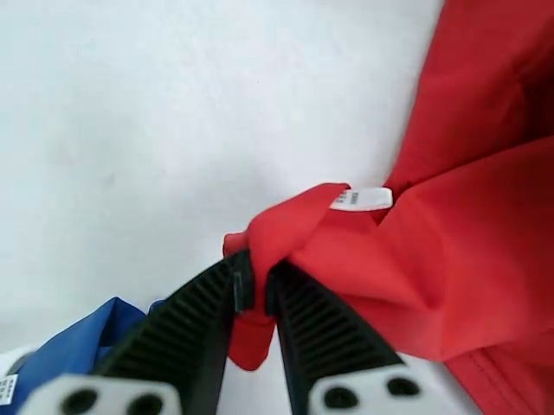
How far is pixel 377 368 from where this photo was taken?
0.081 meters

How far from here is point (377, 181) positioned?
0.635ft

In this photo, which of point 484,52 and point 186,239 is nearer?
point 484,52

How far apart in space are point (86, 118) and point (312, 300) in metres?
0.202

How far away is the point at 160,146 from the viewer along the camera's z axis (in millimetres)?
230

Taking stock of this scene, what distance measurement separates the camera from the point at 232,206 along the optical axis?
21.9 centimetres

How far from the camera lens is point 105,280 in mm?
246

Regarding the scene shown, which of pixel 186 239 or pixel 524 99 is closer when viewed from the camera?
pixel 524 99

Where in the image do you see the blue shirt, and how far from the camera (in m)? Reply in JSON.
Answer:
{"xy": [70, 347], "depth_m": 0.196}

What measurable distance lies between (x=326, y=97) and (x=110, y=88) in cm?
13.3

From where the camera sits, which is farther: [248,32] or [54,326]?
[54,326]

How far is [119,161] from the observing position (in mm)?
238

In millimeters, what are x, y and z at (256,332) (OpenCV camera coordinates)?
(-7, 45, 140)

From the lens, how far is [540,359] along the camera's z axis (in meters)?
0.167

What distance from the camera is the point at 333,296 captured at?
0.358 ft

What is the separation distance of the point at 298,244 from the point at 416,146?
8.4 cm

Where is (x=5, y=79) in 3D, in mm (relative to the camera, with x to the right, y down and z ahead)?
(-182, -85, 261)

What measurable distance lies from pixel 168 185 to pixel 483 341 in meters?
0.177

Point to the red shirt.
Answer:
(451, 243)
